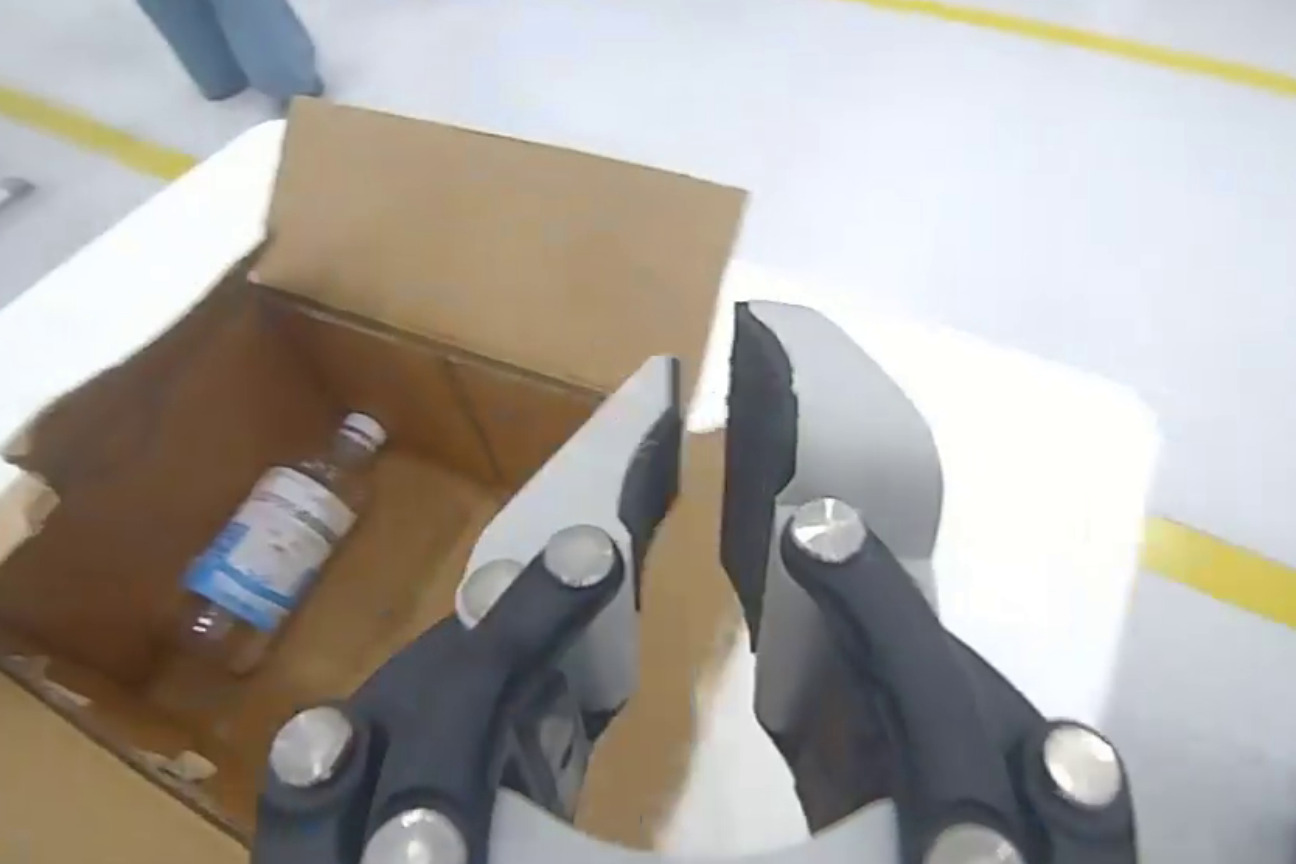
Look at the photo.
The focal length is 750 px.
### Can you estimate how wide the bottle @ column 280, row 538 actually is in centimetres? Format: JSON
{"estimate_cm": 6.4}

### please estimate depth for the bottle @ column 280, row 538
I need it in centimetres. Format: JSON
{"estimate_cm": 47.1}

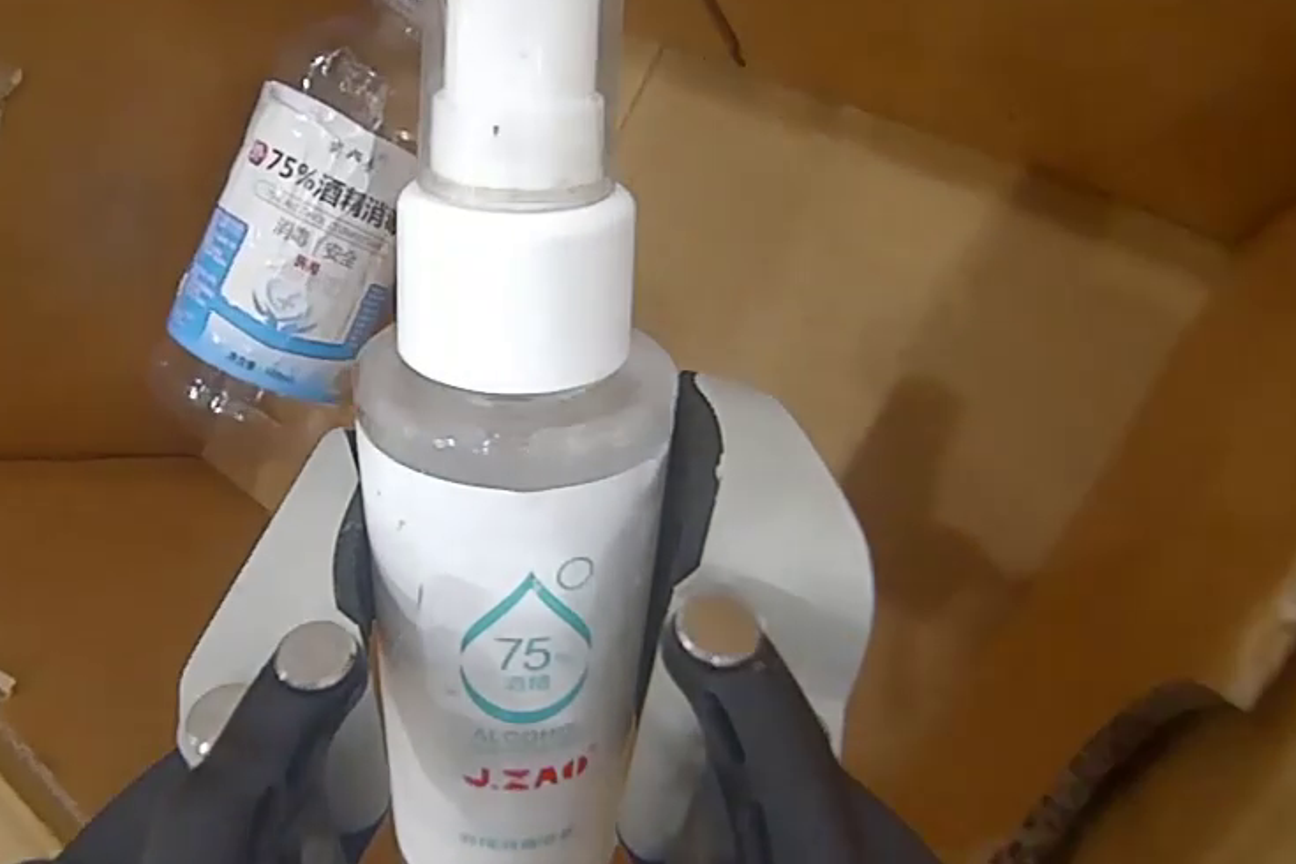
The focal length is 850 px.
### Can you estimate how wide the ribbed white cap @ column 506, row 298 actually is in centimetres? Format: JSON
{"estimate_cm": 2.8}

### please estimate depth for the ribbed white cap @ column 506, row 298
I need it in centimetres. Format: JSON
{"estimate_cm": 9.4}

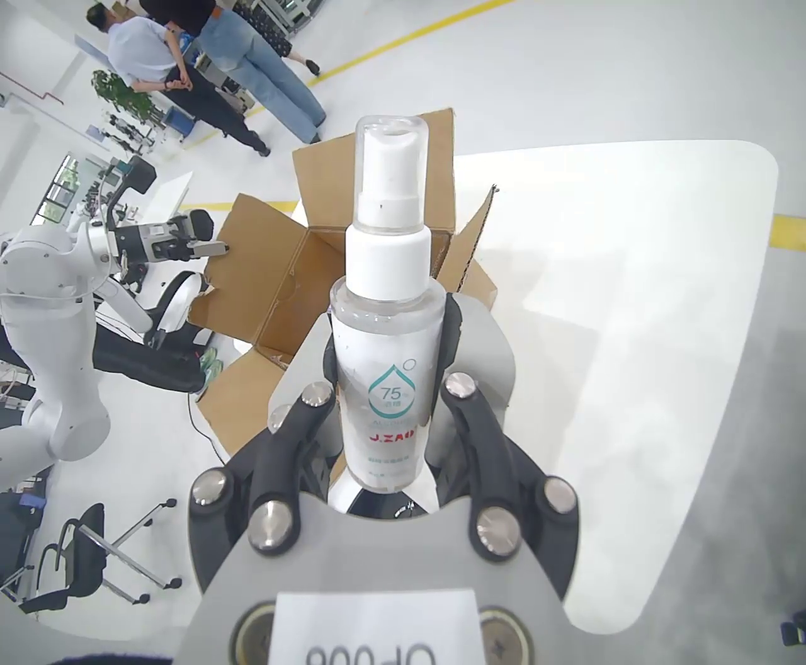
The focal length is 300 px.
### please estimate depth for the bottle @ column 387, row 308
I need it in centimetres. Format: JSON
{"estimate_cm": 9.8}

